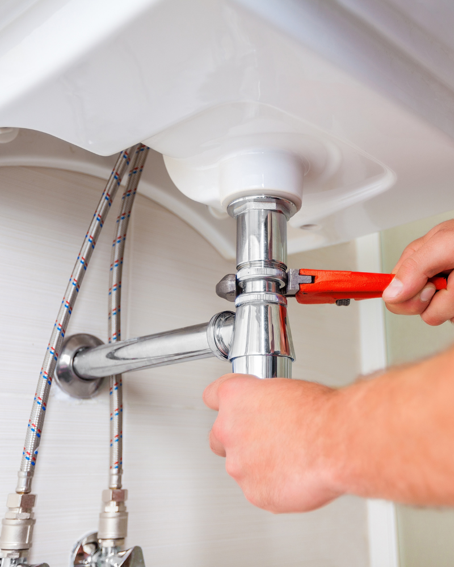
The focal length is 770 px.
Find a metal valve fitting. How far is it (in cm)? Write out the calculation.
Pixel: (113, 518)
Endpoints: (110, 547), (116, 489)
Apparent span = sqrt((116 - 110)**2 + (547 - 489)**2) = 58 px
Real span ~ 5.1 cm
Depth = focal length * real span / apparent span = 770 * 5.1 / 58 = 67.7 cm
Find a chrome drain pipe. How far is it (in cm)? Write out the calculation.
Pixel: (261, 287)
Endpoints: (261, 195), (263, 377)
Apparent span = sqrt((263 - 261)**2 + (377 - 195)**2) = 182 px
Real span ~ 14.3 cm
Depth = focal length * real span / apparent span = 770 * 14.3 / 182 = 60.5 cm
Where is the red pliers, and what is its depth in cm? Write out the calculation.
Pixel: (341, 285)
Endpoints: (287, 286), (446, 283)
Apparent span = sqrt((446 - 287)**2 + (286 - 283)**2) = 159 px
Real span ~ 12.7 cm
Depth = focal length * real span / apparent span = 770 * 12.7 / 159 = 61.5 cm
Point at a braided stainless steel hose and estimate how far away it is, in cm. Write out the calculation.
Pixel: (61, 325)
Endpoints: (16, 489), (123, 152)
Apparent span = sqrt((123 - 16)**2 + (489 - 152)**2) = 354 px
Real span ~ 31.7 cm
Depth = focal length * real span / apparent span = 770 * 31.7 / 354 = 69.0 cm
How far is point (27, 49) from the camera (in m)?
0.54
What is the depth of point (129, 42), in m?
0.51
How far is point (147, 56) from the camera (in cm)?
51.6
